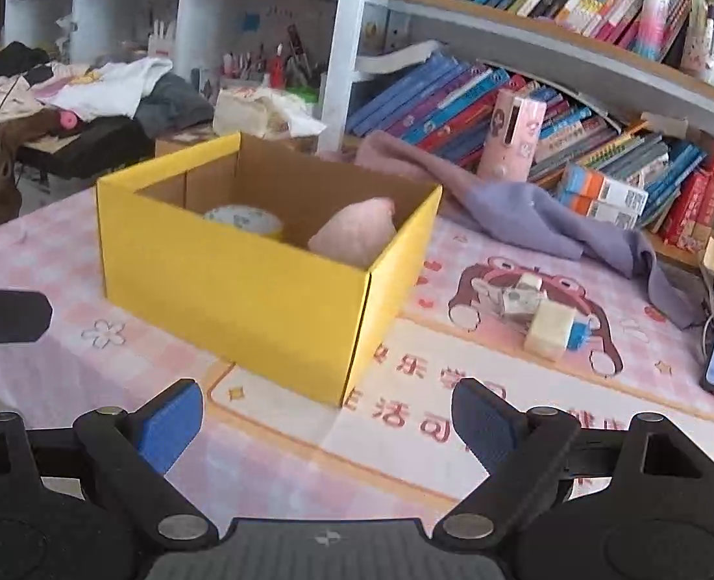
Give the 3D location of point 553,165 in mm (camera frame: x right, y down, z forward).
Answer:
(341, -211, 769)

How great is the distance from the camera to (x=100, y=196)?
0.347 metres

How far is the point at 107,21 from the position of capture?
1061 millimetres

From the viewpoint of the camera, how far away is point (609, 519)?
2.16 inches

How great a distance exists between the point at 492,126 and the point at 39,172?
80.0cm

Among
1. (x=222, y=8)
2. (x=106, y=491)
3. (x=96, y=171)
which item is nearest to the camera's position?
(x=106, y=491)

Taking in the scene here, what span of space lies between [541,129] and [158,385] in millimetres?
708

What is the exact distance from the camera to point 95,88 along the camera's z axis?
76.2 cm

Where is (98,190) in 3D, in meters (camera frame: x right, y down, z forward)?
(-0.207, -0.079, 0.345)

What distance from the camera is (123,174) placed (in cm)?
36.2

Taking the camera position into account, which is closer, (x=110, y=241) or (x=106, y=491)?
(x=106, y=491)

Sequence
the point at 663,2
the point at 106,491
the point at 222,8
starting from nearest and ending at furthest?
the point at 106,491 < the point at 663,2 < the point at 222,8

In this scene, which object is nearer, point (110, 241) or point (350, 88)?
point (110, 241)

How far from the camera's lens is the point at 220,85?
1.036 metres

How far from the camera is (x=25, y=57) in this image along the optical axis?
32.08 inches

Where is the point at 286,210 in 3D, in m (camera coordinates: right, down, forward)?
(-0.078, -0.089, 0.531)

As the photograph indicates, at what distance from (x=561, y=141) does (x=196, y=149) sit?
1.992 feet

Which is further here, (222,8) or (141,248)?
(222,8)

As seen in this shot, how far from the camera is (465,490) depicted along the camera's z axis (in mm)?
308

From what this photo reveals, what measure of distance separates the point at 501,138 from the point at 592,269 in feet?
0.805

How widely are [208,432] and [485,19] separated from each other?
0.748m

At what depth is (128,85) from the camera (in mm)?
767

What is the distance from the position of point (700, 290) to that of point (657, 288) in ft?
0.505
